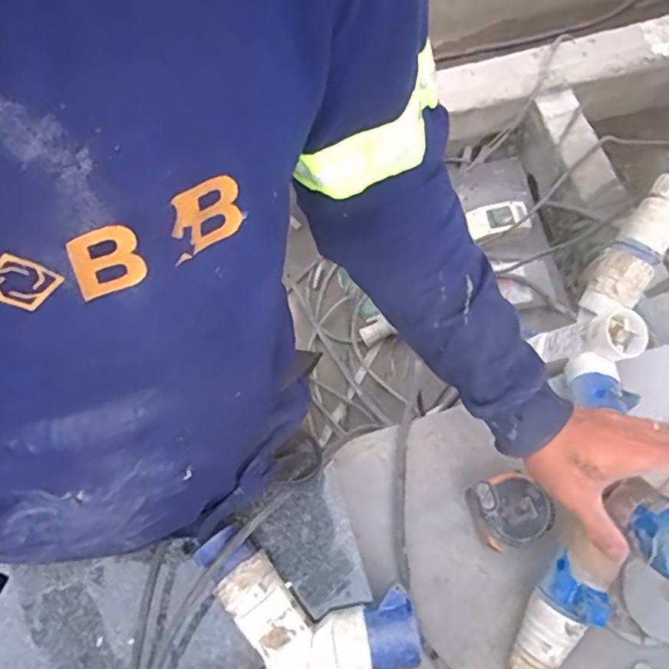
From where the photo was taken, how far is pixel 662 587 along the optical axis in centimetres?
55.6

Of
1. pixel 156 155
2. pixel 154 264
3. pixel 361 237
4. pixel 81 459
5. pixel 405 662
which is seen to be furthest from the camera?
pixel 405 662

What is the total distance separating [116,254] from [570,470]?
365 millimetres

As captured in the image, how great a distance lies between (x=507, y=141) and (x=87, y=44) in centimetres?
140.6

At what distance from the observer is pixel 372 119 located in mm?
313

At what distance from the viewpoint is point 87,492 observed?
32.5 centimetres

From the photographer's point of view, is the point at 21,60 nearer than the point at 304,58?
Yes

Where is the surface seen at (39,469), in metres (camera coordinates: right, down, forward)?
(-0.143, 0.066, 0.298)

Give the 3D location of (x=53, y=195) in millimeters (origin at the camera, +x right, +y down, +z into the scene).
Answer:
(-87, -43, 190)

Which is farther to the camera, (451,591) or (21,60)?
(451,591)

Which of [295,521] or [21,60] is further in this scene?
[295,521]

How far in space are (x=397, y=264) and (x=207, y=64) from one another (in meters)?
0.25

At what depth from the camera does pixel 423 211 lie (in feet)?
1.34

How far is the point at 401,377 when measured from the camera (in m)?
1.36

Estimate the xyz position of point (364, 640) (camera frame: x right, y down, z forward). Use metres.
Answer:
(0.023, 0.241, 0.484)

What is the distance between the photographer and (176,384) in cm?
29.5

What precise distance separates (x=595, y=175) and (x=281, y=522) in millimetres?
1072

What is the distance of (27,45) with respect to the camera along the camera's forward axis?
16.2cm

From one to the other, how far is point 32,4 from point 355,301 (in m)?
1.26

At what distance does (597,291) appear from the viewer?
0.62 metres

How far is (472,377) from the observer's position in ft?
1.50

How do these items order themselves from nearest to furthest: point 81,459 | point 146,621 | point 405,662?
point 81,459 → point 405,662 → point 146,621

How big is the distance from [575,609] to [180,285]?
43.4cm
